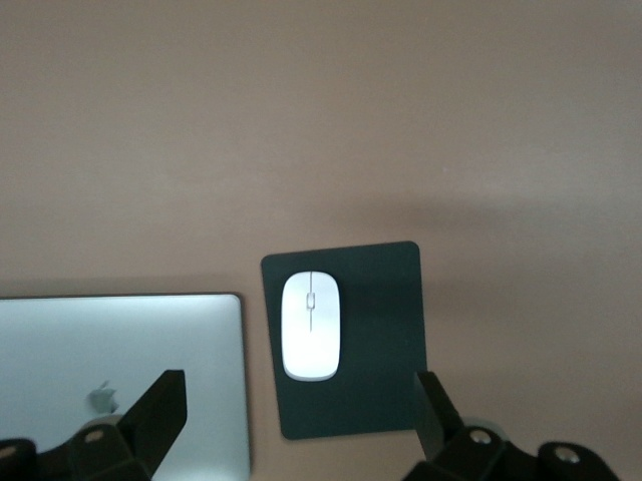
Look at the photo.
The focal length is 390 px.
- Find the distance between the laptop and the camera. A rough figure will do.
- 16 inches
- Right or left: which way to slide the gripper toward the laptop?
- left
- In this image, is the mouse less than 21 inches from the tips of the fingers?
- yes
